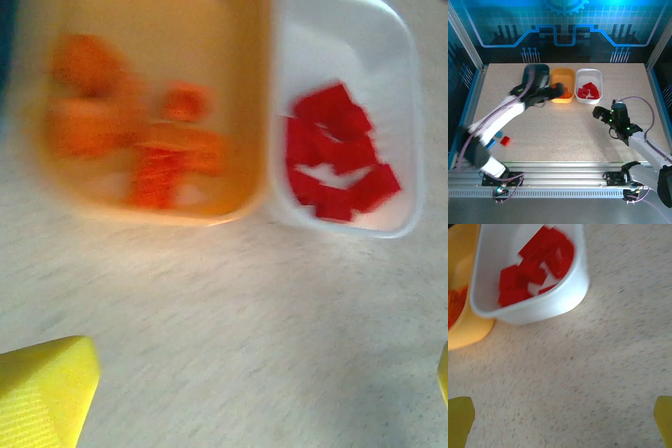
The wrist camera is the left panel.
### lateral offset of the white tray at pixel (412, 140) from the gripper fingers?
Maybe 14.2 cm to the right.

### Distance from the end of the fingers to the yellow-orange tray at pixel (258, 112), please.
The fingertips are 23.1 cm from the yellow-orange tray at pixel (258, 112).

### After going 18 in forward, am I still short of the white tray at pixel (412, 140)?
no

